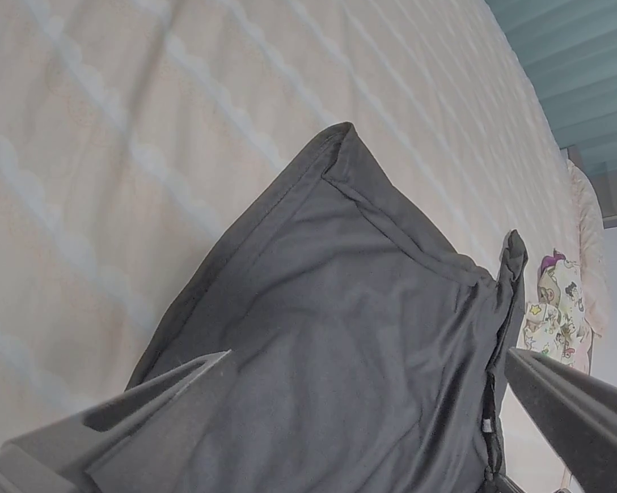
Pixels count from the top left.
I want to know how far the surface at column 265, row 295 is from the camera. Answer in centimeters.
~22.4cm
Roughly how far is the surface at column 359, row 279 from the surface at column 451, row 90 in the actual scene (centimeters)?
~38.6cm
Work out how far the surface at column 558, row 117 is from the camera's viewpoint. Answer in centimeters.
~111.0cm
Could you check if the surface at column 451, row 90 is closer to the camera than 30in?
yes
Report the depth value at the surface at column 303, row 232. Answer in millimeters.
~247mm
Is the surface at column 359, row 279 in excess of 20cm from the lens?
yes
